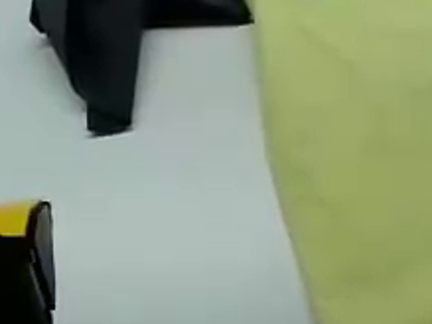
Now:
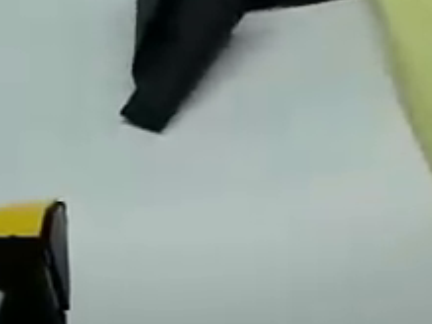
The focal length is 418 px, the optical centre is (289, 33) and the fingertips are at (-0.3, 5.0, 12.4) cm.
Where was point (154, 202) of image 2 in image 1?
[107, 210]
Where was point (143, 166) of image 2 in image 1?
[97, 174]
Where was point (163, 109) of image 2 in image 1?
[116, 121]
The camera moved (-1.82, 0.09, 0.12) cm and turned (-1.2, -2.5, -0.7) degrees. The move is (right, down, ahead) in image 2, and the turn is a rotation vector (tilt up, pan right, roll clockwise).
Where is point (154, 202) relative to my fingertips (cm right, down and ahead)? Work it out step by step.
Match in image 1: (107, 210)
Lens distortion: too large to triangulate
Estimated depth ≈ 18.3 cm
Right of the camera ≈ -6.5 cm
Down from the camera ≈ 8.2 cm
Offset = (right, down, depth) - fingertips = (-6.5, 8.2, 18.3) - (-0.3, 5.0, 12.4) = (-6.2, 3.2, 5.9) cm
Between the fingers? no
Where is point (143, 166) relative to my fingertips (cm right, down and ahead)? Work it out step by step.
Match in image 1: (97, 174)
Lens distortion: too large to triangulate
Estimated depth ≈ 19.9 cm
Right of the camera ≈ -7.6 cm
Down from the camera ≈ 6.9 cm
Offset = (right, down, depth) - fingertips = (-7.6, 6.9, 19.9) - (-0.3, 5.0, 12.4) = (-7.3, 1.9, 7.5) cm
Between the fingers? no
